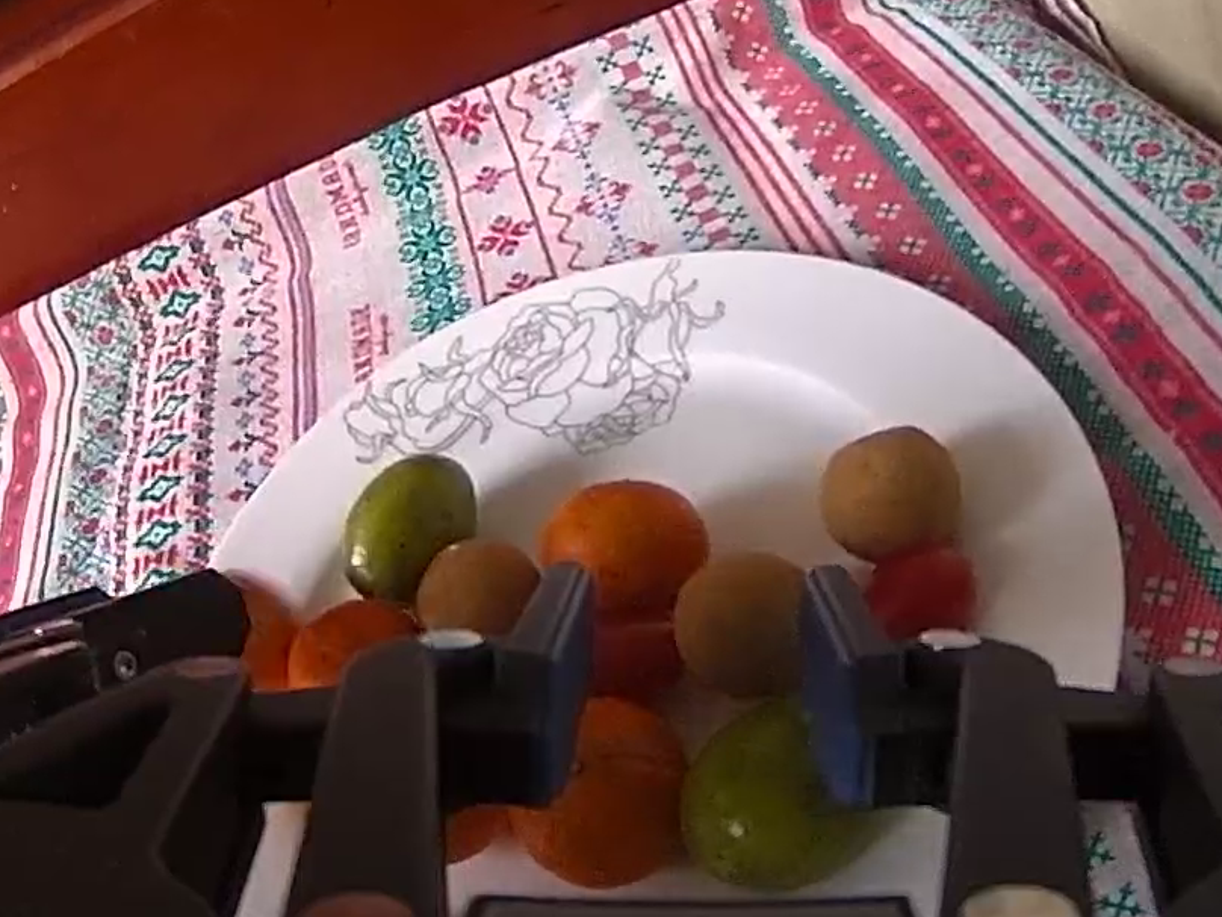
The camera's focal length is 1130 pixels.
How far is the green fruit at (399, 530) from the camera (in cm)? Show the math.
True span: about 3.6 cm
Edges: (350, 582), (461, 466)
Span in the image = sqrt((461 - 350)^2 + (582 - 466)^2) = 161 px
Depth = focal length * true span / span in the image = 1130 * 3.6 / 161 = 25.3 cm
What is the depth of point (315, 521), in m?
0.272
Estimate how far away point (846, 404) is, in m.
0.254
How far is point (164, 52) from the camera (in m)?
0.349
